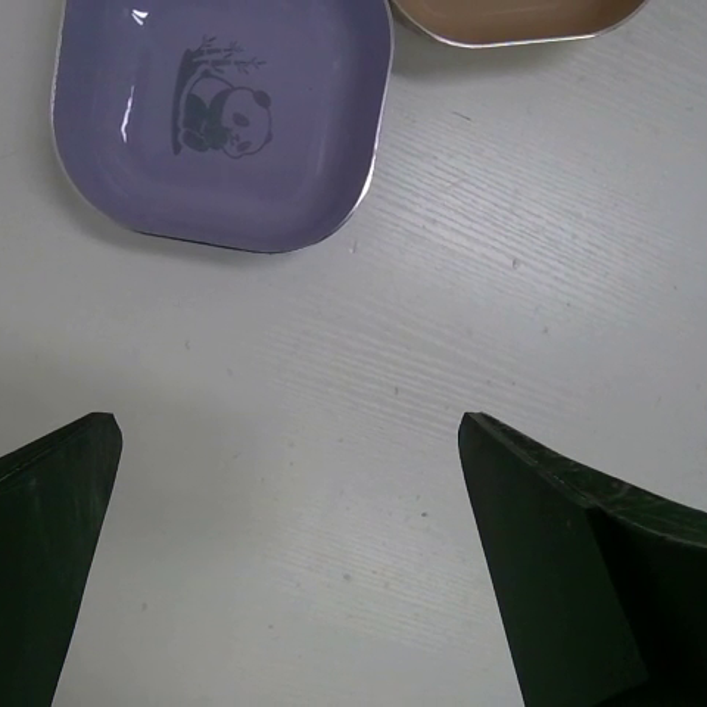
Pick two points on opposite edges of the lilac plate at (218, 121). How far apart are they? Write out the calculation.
Physical size ≈ 14.4 cm
Edges: (53, 125), (379, 125)
Size in the image = 379 − 53 = 326 px
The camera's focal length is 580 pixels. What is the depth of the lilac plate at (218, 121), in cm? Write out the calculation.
Distance from the camera = focal length × physical size / size in the image = 580 × 14.4 / 326 = 25.6 cm
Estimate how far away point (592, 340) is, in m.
0.318
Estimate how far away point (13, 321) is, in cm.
28.8
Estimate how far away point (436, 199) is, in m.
0.300
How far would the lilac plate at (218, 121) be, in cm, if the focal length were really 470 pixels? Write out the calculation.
Distance from the camera = focal length × physical size / size in the image = 470 × 14.4 / 326 = 20.8 cm
